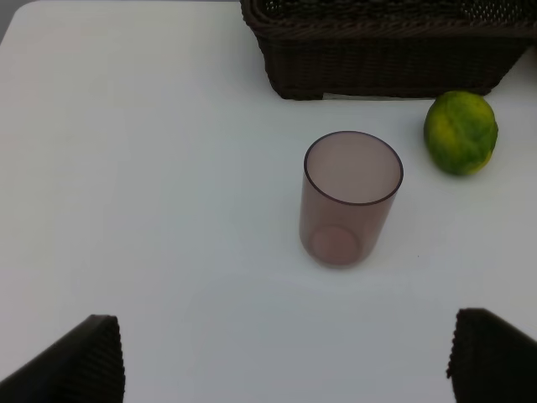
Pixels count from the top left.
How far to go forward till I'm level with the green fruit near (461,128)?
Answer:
Approx. 318 millimeters.
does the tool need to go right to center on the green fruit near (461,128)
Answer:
Yes.
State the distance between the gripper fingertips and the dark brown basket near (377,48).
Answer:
Approx. 390 millimeters.
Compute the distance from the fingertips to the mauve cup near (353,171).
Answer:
Approx. 256 millimeters.
